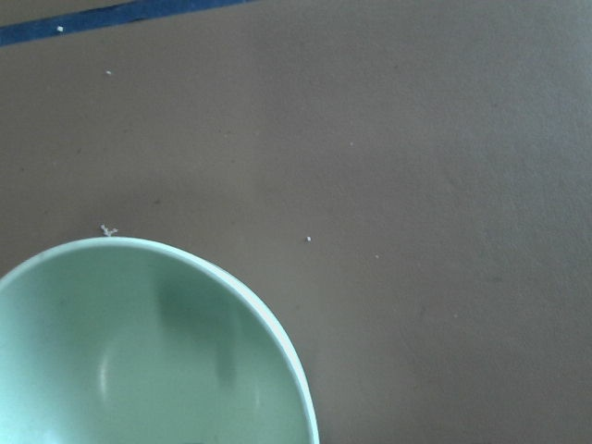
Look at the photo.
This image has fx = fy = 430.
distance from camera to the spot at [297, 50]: 19 centimetres.
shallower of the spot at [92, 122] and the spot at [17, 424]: The spot at [17, 424].
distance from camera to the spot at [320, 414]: 19 centimetres.
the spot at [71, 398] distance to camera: 19 centimetres.
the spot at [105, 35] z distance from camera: 21 centimetres.
